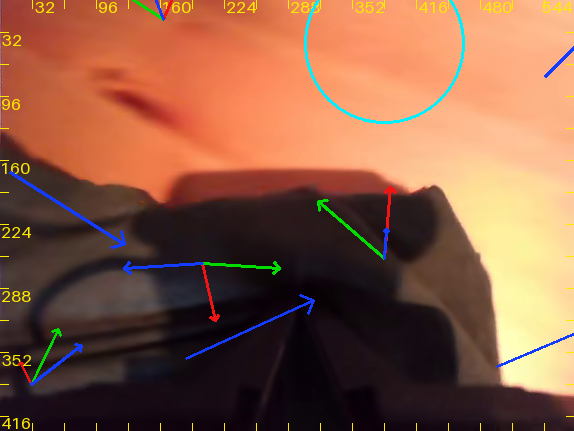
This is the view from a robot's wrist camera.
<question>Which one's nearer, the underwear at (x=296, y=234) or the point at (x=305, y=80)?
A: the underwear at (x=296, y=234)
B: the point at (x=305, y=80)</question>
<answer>A</answer>
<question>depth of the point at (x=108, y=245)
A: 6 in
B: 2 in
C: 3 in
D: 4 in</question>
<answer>A</answer>
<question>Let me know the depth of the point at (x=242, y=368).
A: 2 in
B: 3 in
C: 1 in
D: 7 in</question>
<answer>B</answer>
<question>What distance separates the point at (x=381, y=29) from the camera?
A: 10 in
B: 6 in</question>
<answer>B</answer>
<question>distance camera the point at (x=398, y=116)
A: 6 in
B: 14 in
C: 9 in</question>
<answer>A</answer>
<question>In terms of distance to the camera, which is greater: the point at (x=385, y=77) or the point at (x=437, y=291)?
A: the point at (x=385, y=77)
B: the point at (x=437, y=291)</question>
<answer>A</answer>
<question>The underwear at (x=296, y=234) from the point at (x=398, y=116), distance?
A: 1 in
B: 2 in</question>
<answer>B</answer>
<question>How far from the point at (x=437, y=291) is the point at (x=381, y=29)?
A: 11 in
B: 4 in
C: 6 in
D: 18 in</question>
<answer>B</answer>
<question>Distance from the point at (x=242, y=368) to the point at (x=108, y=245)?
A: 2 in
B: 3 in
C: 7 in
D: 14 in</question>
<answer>B</answer>
